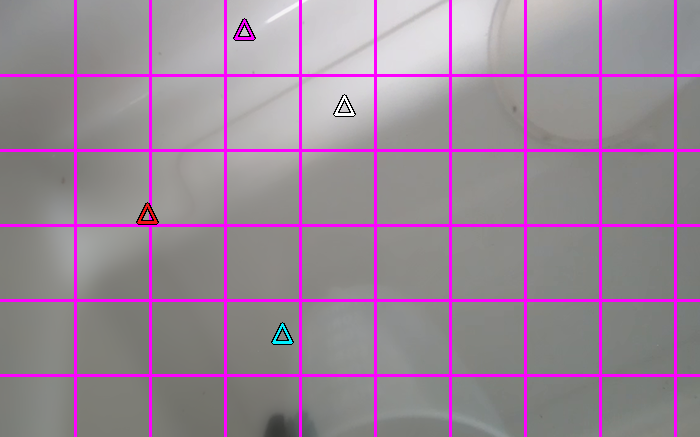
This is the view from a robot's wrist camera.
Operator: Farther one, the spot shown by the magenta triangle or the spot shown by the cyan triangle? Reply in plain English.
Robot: When the spot shown by the magenta triangle and the spot shown by the cyan triangle are compared by camera distance, the farther is the spot shown by the cyan triangle.
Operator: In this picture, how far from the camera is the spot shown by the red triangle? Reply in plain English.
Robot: The spot shown by the red triangle appears at a camera distance of 13.7 centimetres.
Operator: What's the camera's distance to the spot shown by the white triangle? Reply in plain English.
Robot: The image puts the spot shown by the white triangle at a depth of 13.7 centimetres.
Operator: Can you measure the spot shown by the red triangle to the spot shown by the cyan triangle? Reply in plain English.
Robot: The real-world distance between the spot shown by the red triangle and the spot shown by the cyan triangle is approximately 6.3 centimetres.
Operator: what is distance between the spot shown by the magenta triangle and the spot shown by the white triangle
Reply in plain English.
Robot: distance from the spot shown by the magenta triangle to the spot shown by the white triangle is roughly 3.9 centimetres
